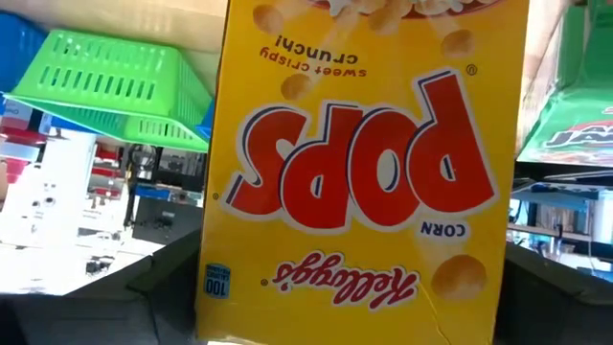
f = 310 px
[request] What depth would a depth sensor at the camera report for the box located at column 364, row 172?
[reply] Around 68 millimetres.
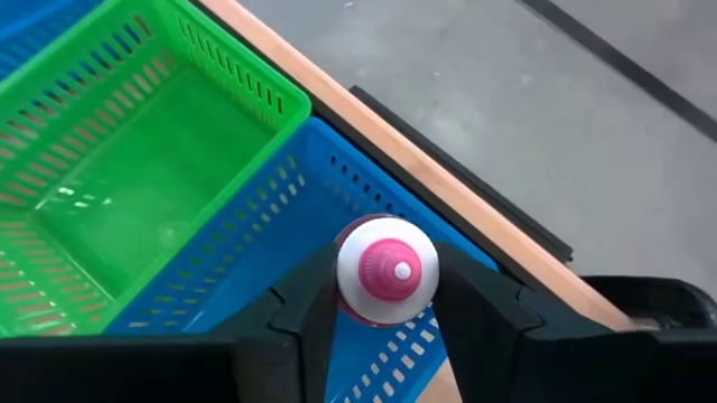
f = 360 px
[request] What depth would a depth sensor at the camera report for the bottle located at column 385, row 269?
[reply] Around 89 millimetres.
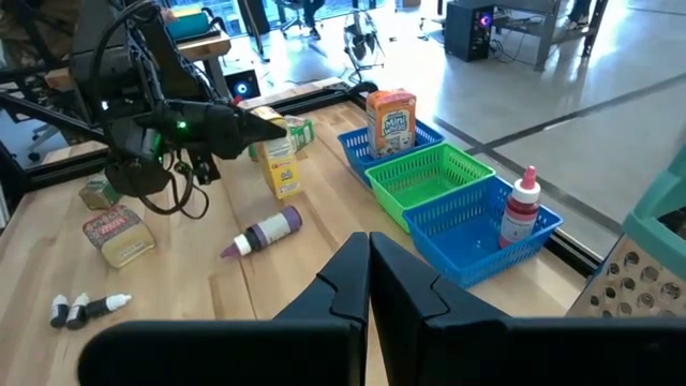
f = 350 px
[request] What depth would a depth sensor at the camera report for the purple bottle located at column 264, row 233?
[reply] Around 477 millimetres.
